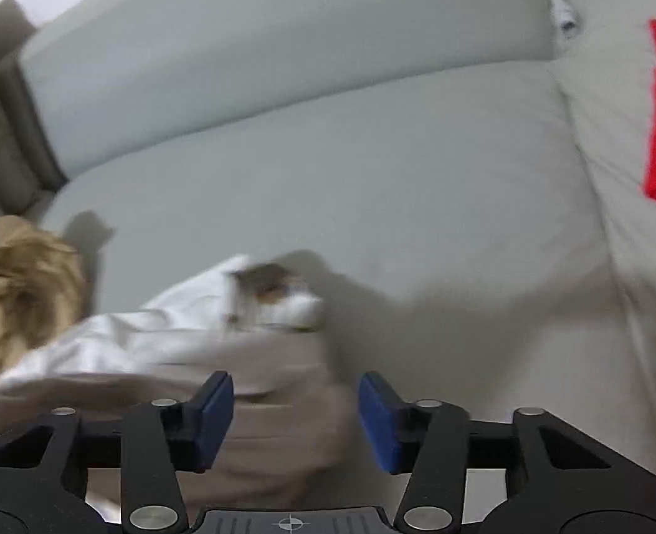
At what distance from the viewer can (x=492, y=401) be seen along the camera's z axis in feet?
0.938

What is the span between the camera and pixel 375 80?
0.586 metres

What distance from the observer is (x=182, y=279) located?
47.9 centimetres

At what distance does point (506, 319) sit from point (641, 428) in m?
0.130

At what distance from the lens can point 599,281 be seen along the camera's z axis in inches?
12.70

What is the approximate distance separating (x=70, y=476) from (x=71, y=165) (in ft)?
2.814

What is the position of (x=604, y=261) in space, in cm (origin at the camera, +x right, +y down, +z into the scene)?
(23.0, -0.6, 33.8)

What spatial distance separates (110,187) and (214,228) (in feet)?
0.877

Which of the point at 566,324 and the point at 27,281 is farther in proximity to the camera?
the point at 27,281

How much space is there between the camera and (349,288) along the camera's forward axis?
39.5 cm

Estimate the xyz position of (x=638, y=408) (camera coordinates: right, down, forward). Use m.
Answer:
(0.212, 0.092, 0.253)

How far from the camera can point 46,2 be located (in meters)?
0.653

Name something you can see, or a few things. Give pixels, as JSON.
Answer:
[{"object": "white garment", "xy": [161, 334]}, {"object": "beige garment", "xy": [279, 433]}]

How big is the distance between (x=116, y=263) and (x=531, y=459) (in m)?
0.561

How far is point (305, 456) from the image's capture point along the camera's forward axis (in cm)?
24.9

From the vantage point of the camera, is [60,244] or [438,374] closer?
[438,374]

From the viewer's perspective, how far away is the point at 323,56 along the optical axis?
1.907 feet

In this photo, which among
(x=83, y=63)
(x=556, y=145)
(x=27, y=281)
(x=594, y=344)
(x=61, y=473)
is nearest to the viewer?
(x=61, y=473)
